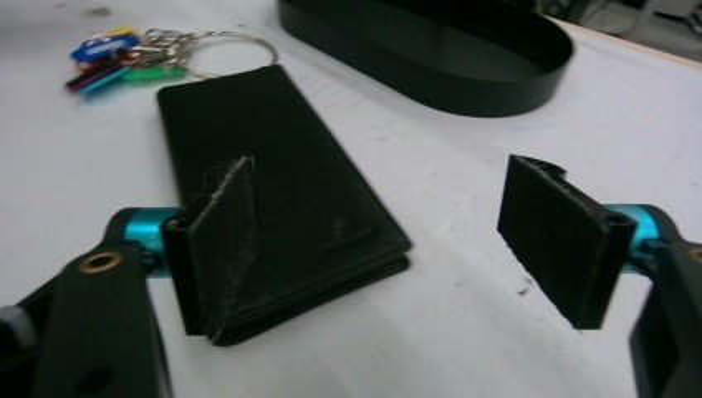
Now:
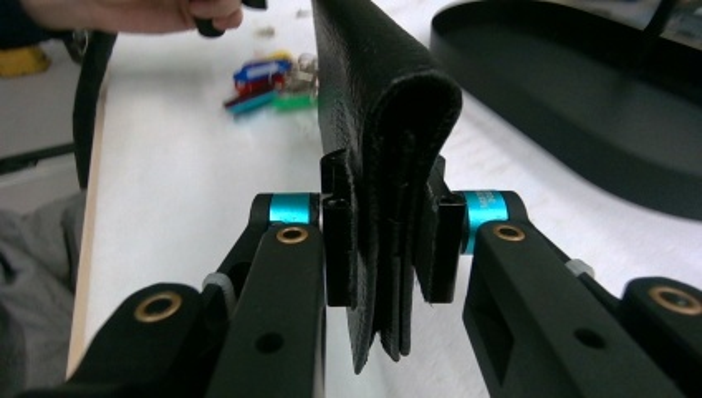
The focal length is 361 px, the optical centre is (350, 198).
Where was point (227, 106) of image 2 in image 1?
[71, 87]
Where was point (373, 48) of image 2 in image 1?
moved
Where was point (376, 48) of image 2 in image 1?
moved
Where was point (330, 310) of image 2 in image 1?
hidden
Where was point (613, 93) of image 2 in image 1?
[433, 37]
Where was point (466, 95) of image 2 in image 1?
[317, 50]
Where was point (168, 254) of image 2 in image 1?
[38, 237]
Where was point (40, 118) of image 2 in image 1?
out of view
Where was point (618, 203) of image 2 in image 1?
[445, 114]
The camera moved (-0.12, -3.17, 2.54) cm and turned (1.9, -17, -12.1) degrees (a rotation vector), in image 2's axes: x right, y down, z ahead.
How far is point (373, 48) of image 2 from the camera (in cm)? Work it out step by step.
In image 1: it moved, so can't triangulate
Depth ≈ 8.7 cm
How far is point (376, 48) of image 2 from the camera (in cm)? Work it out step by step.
In image 1: it moved, so can't triangulate
Depth ≈ 8.6 cm
